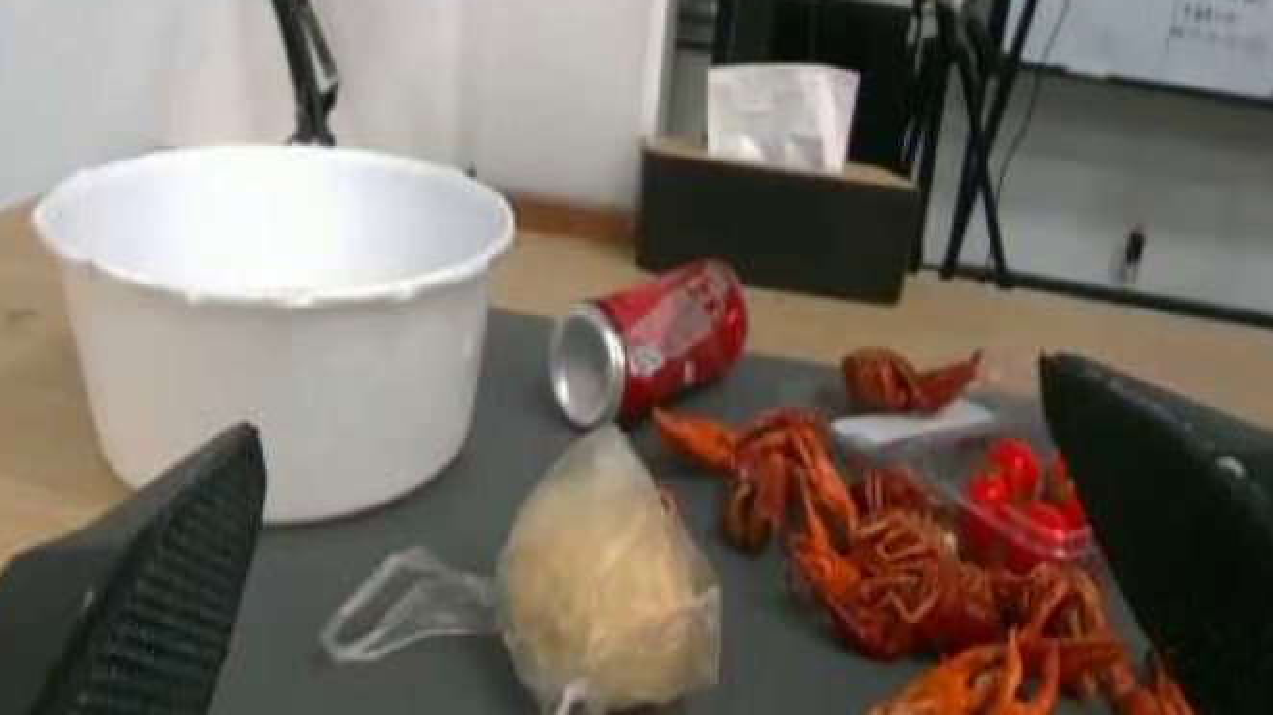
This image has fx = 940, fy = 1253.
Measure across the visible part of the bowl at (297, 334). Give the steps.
Physical size ≈ 18.7 cm
Edges: (74, 334), (483, 334)
Size in pixels = 483 - 74 = 409 px
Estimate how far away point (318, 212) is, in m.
0.59
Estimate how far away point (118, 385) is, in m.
0.42
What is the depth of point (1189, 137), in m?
2.70
